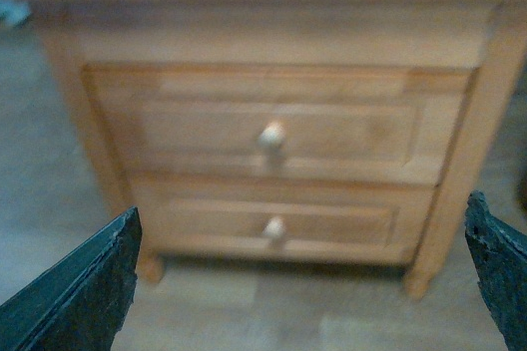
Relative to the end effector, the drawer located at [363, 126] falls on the right.
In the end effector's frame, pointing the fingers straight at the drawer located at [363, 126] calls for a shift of 9.3 cm to the right and 12.9 cm down.
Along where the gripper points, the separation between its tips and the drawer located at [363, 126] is 27.4 cm.
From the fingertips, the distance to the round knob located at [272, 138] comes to 30.9 cm.
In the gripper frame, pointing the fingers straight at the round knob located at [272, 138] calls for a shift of 0.1 cm to the right and 14.4 cm down.
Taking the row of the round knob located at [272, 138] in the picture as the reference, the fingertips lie below it.
